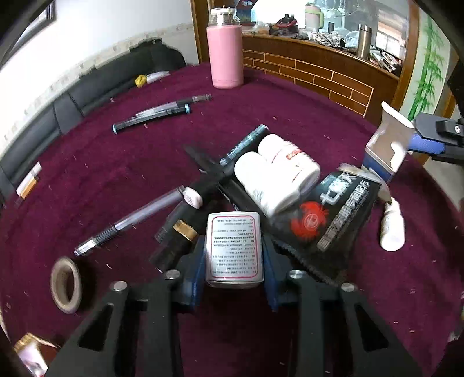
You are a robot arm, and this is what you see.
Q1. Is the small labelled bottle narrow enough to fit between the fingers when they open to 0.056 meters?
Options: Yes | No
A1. Yes

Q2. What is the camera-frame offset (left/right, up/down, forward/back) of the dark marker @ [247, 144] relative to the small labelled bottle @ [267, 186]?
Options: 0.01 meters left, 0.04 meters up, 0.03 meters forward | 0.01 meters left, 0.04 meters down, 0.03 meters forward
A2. 0.01 meters left, 0.04 meters up, 0.03 meters forward

